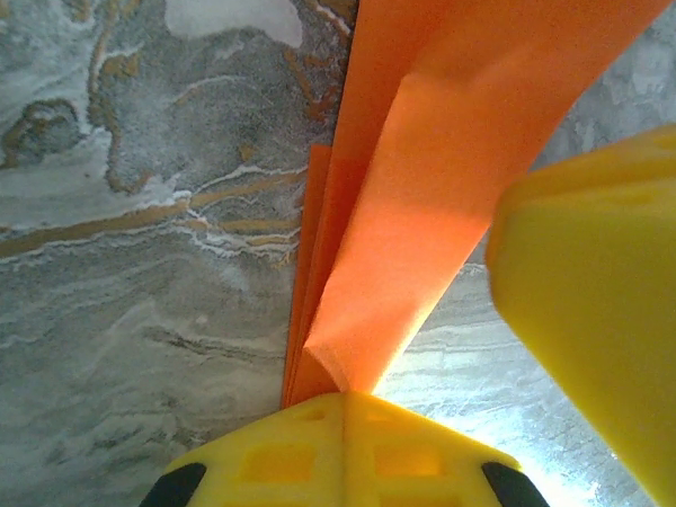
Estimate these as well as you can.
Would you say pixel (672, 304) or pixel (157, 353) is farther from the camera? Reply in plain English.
I'd go with pixel (157, 353).

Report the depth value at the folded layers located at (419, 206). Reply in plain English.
That's 8.4 centimetres.

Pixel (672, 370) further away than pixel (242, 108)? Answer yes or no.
No.

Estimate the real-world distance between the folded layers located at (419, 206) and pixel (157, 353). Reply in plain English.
They're about 5.3 centimetres apart.

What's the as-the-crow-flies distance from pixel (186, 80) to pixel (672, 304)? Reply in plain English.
About 6.5 centimetres apart.

